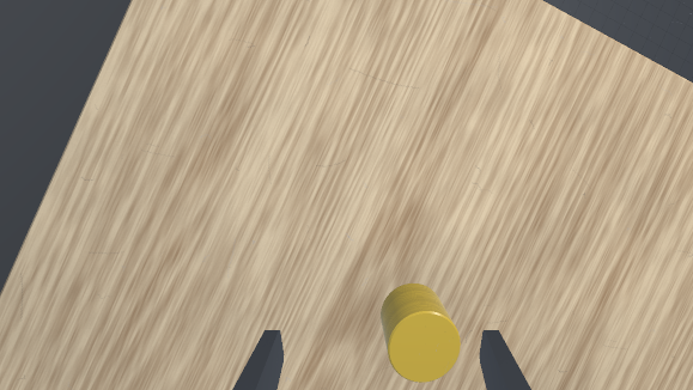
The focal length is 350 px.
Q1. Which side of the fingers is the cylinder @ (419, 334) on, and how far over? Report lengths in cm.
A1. 1.9 cm to the right.

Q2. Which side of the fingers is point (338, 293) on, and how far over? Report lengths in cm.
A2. 2.5 cm to the left.

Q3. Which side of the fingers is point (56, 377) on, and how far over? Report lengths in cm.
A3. 17.5 cm to the left.

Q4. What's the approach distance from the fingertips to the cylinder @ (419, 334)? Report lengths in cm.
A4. Around 3.8 cm.

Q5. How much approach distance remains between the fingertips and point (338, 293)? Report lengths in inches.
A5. Around 2.7 in.

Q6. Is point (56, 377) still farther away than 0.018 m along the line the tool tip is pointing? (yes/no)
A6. Yes.

